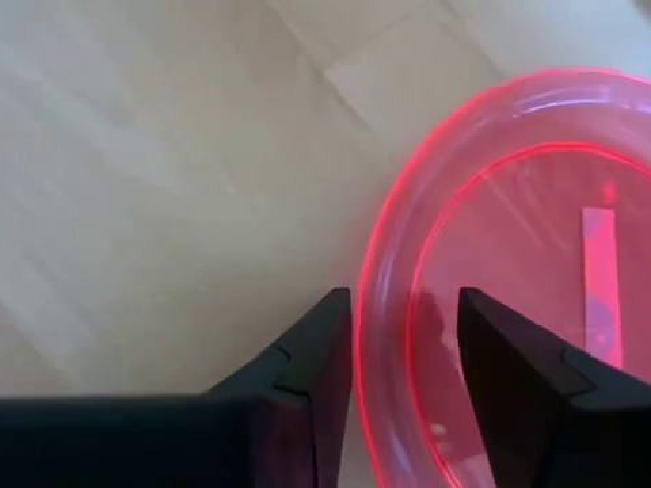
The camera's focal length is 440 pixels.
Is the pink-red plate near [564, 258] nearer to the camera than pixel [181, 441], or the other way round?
I'd say pixel [181, 441].

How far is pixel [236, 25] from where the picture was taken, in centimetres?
Around 12.3 centimetres.

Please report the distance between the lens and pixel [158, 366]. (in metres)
The camera is 0.104 metres from pixel [158, 366].

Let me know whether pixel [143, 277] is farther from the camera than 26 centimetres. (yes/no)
No.

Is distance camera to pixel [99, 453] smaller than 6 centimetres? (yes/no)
Yes.

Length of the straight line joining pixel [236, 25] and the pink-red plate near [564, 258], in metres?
approx 0.118 metres

